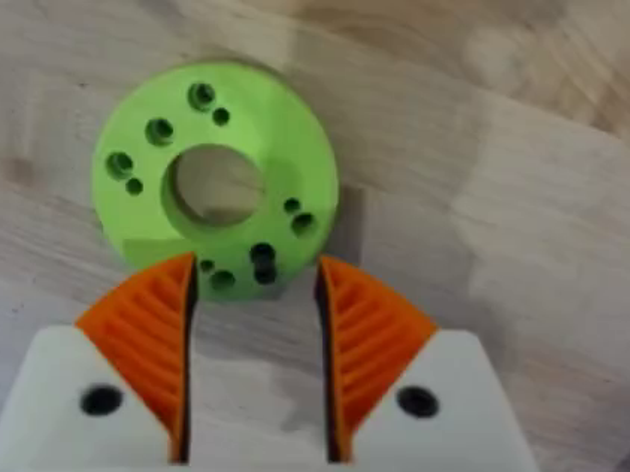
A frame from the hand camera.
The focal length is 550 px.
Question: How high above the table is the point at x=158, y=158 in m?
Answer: 0.020 metres.

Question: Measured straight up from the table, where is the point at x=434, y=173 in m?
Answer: 0.000 metres.

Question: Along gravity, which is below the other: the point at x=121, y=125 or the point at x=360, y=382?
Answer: The point at x=121, y=125.

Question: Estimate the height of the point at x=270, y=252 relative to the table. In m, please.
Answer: 0.015 metres.

